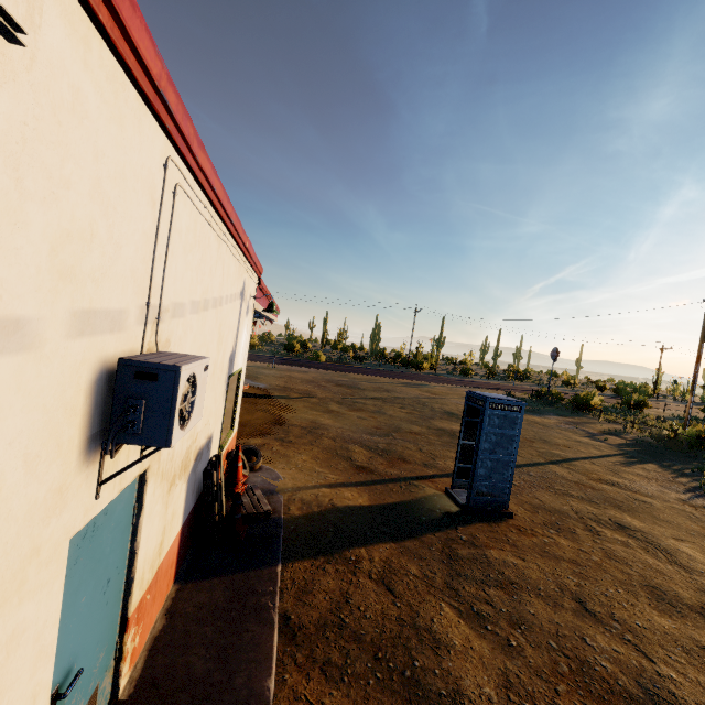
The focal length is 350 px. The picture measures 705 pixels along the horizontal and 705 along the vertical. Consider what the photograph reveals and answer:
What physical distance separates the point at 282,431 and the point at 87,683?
9849mm

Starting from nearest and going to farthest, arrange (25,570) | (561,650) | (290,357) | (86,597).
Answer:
(25,570), (86,597), (561,650), (290,357)

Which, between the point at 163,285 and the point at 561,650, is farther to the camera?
the point at 561,650

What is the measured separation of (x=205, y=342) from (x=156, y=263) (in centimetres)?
197

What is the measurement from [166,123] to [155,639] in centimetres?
500

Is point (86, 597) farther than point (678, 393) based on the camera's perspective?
No

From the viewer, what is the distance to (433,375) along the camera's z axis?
43.5 m

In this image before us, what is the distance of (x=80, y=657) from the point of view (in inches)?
99.0

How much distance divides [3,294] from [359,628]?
500cm

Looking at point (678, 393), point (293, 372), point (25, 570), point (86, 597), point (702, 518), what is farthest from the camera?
point (678, 393)

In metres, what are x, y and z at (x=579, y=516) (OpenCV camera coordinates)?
(5.70, 4.10, 8.84)

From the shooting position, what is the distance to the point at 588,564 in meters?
6.68

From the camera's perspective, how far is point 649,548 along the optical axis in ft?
25.3

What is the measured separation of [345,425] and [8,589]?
13265 millimetres

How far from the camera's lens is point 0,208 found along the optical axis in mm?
1258

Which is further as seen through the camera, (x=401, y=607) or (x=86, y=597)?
(x=401, y=607)

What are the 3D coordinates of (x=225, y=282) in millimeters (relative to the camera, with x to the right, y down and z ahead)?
(-1879, -1033, 5207)

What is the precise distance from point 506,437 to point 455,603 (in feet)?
13.1

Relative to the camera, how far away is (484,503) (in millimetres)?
8133

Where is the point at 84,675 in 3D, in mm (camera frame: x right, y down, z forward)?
(-1984, 2391, 2607)

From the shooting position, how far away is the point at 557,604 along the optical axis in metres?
5.46

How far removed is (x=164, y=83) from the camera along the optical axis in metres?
2.19

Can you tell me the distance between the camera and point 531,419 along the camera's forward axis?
844 inches
